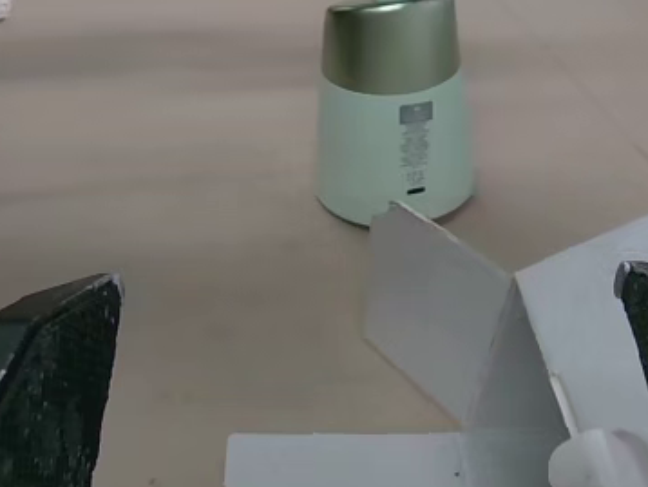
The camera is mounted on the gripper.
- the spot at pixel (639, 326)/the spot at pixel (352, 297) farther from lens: The spot at pixel (352, 297).
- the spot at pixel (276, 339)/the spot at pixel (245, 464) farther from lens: The spot at pixel (276, 339).
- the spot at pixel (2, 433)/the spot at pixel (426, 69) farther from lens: The spot at pixel (426, 69).
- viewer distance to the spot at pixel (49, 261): 31 centimeters.
